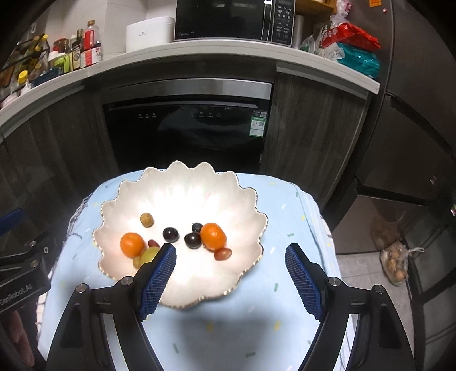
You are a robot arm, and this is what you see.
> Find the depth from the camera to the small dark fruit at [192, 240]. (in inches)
~10.9 inches.
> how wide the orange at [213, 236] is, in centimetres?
~3.7 centimetres.
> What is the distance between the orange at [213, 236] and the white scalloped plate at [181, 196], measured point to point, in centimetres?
~13.6 centimetres.
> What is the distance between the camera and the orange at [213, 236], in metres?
~0.264 metres.
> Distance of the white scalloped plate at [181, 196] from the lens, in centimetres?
~35.8 centimetres.
